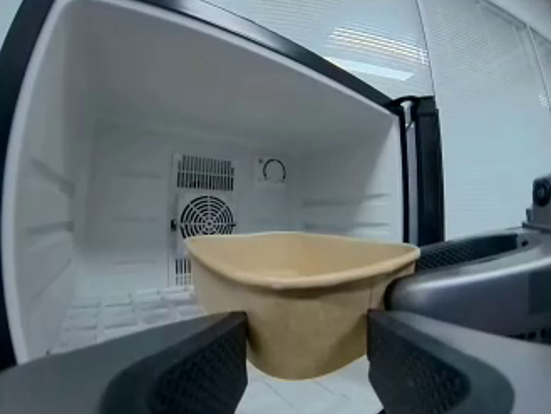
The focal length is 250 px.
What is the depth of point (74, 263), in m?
0.230
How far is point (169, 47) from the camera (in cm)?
17.2
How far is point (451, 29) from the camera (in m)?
1.063
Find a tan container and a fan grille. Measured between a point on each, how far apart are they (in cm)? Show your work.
Tan container: pixel (303, 290), depth ≈ 8.5 cm
Fan grille: pixel (206, 217), depth ≈ 35.5 cm
Offset in the image plane ≈ 14.2 cm
Depth offset = 35.5 - 8.5 = 27.0 cm
Straight-line distance = √(offset in the image plane² + depth offset²) = √(14.2² + 27.0²) = 30.5 cm
